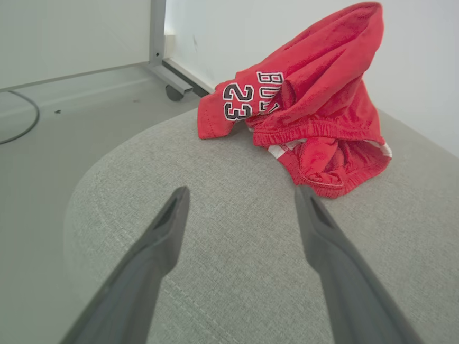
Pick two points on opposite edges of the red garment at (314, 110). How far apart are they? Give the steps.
Physical size ≈ 17.1 cm
Edge pixels: (276, 50), (361, 183)
Size in pixels = √((361 - 276)² + (183 - 50)²) = 158 px
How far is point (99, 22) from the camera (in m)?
0.730
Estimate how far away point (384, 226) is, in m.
0.259
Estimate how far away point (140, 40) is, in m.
0.854
